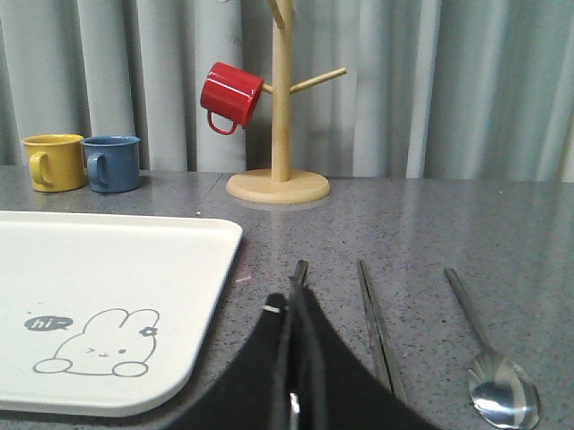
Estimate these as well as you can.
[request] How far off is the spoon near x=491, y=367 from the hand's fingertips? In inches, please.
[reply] 8.2in
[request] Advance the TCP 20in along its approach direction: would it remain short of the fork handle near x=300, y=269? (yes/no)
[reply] no
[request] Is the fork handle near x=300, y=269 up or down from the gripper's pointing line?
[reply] down
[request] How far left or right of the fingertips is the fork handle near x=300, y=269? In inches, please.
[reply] 0.4in to the right
